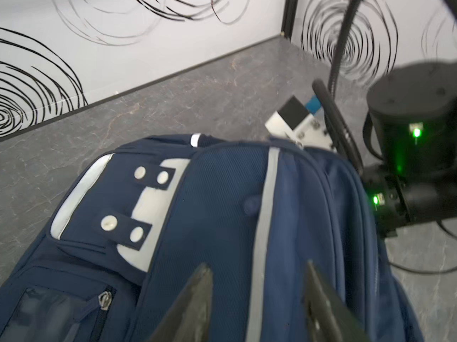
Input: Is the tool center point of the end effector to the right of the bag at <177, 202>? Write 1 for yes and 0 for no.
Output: 1
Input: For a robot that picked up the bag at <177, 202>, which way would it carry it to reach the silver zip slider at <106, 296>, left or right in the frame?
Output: left
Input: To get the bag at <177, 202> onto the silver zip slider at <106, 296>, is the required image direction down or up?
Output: down
